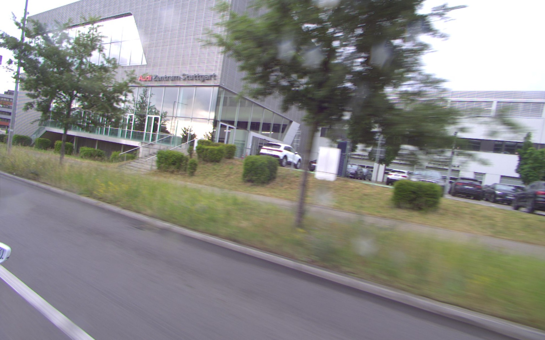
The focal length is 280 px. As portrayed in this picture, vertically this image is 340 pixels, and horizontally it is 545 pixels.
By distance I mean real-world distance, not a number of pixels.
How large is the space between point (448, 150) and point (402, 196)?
535cm

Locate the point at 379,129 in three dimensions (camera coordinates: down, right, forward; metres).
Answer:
(-0.99, 2.27, 6.02)

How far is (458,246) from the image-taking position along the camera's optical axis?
511 centimetres

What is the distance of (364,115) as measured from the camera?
18.2ft

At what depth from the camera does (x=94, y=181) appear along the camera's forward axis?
10.0m

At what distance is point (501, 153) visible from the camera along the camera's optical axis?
3534 cm

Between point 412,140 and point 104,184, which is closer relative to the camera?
point 412,140

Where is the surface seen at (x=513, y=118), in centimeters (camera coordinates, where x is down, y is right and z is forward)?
(-85, 359, 420)

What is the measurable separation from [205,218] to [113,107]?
9.92 metres

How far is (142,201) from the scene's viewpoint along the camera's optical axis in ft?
26.6

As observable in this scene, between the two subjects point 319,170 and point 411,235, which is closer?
point 411,235

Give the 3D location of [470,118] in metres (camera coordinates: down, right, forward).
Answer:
(-0.93, 3.19, 4.55)

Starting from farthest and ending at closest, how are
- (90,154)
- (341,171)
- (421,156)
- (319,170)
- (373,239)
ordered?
(90,154) > (341,171) > (319,170) > (373,239) > (421,156)

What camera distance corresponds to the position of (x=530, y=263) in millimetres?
4735

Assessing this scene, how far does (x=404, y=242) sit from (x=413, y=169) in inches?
57.7

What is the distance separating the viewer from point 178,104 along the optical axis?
3100 cm

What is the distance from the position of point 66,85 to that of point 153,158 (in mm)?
11014

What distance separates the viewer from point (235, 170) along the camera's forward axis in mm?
17957

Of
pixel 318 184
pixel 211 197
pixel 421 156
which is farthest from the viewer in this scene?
pixel 318 184

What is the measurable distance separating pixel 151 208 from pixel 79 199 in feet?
9.41

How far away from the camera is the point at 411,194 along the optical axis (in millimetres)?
11429

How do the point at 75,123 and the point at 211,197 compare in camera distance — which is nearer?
the point at 211,197

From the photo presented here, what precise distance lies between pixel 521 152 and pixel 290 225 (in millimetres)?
30659
